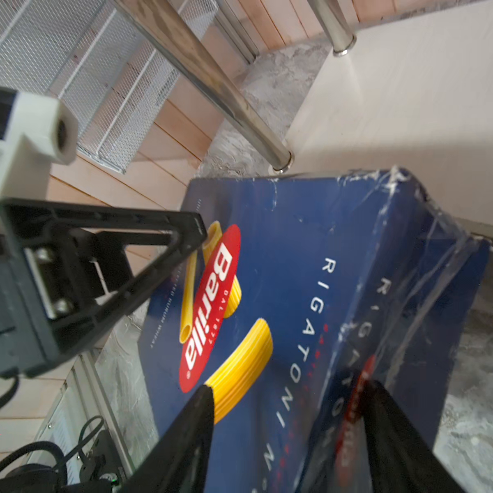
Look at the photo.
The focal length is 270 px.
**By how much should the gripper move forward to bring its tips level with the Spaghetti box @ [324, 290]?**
~1.0 cm.

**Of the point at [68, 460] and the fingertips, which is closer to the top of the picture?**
The fingertips.

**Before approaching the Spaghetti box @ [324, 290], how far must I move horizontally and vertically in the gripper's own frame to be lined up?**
Right 1.5 cm; up 3.5 cm.

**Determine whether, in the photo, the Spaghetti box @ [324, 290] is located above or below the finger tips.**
Above.

